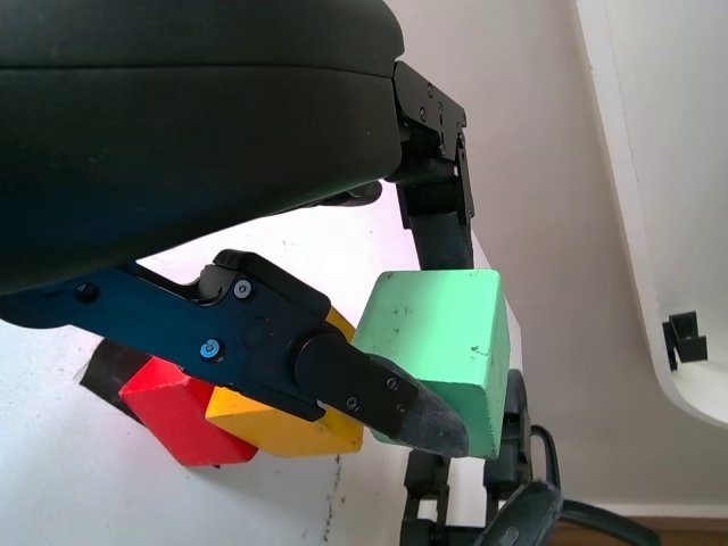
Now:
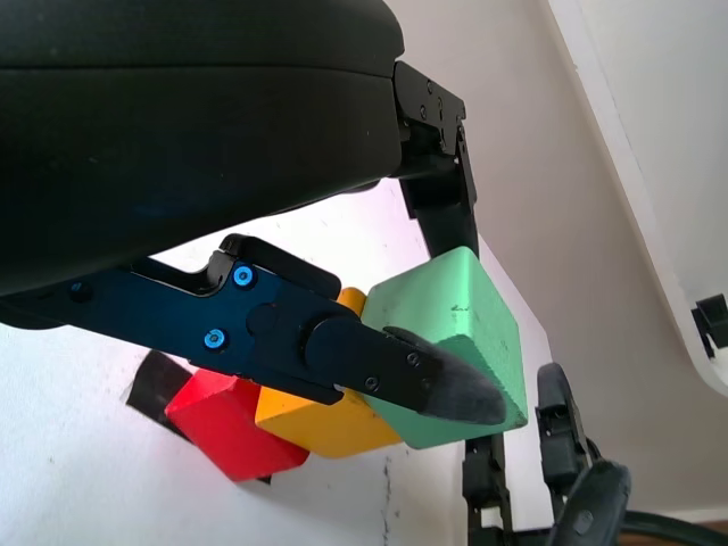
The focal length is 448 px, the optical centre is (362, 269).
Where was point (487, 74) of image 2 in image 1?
[500, 65]
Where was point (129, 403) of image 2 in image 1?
[82, 383]
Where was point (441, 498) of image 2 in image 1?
[390, 481]
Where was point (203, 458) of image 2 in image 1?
[154, 439]
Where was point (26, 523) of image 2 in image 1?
out of view
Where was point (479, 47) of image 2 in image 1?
[496, 35]
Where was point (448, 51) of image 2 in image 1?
[464, 35]
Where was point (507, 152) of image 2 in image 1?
[509, 147]
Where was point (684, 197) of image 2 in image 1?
[676, 214]
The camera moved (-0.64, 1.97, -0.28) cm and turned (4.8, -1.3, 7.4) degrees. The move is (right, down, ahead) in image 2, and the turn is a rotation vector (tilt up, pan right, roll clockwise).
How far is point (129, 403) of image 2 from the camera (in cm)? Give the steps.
In image 1: (82, 383)
Lens distortion: small
Without the rotation = (82, 383) rotated by (-4.8, 1.3, -7.4) degrees = (108, 457)
Shift in y = 457 − 403 = 54 px
Pixels from centre = 457 − 269 = 188 px
Depth = (focal length × move down − pixels from centre × move ahead) ÷ shift = (448 × 1.97 − 188 × (-0.28)) ÷ 54 = (882.56 − (-52.64)) ÷ 54 = 935.2 ÷ 54 = 17.3 cm
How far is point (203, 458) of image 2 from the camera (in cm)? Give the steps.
In image 1: (154, 439)
Lens distortion: small
Without the rotation = (154, 439) rotated by (-4.8, 1.3, -7.4) degrees = (185, 507)
Shift in y = 507 − 458 = 49 px
Pixels from centre = 507 − 269 = 238 px
Depth = (focal length × move down − pixels from centre × move ahead) ÷ shift = (448 × 1.97 − 238 × (-0.28)) ÷ 49 = (882.56 − (-66.64)) ÷ 49 = 949.2 ÷ 49 = 19.4 cm
